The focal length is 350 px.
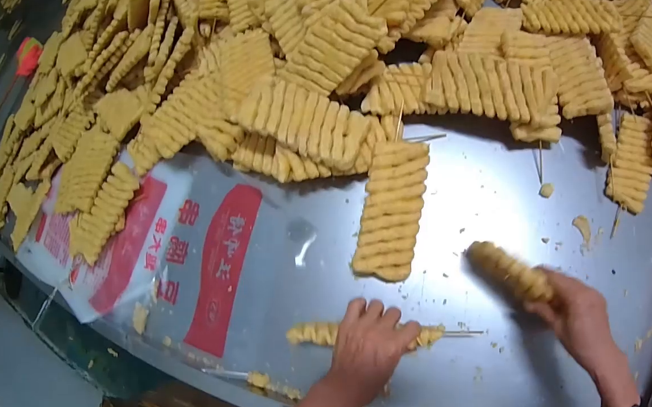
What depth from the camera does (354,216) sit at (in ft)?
1.49

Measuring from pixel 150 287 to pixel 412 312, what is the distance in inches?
16.33

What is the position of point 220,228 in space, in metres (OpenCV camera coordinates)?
(-0.159, 0.033, 0.503)

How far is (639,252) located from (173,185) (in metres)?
0.74

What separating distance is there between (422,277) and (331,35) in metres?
0.33

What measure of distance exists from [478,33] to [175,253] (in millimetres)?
565

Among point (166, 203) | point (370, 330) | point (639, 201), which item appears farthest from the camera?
point (166, 203)

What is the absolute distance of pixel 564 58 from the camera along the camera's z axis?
15.15 inches

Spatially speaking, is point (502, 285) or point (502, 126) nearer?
point (502, 285)

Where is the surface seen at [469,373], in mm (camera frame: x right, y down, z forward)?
(176, 214, 374)

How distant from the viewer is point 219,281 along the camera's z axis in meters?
0.48

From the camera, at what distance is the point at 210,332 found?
46.6cm

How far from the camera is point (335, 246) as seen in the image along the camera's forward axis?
45.0 centimetres

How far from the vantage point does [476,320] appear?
0.39 metres

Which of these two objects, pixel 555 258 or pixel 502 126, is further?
pixel 502 126

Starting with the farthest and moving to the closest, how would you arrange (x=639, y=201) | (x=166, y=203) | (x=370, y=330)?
(x=166, y=203)
(x=639, y=201)
(x=370, y=330)

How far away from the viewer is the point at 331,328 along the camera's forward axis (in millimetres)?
360

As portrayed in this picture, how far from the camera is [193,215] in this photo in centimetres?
52.3

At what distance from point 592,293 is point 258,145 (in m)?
0.45

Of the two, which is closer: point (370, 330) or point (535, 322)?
point (370, 330)

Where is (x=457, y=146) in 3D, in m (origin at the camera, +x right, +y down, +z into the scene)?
(0.177, -0.083, 0.451)

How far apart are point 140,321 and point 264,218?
10.82 inches

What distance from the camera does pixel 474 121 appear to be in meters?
0.45
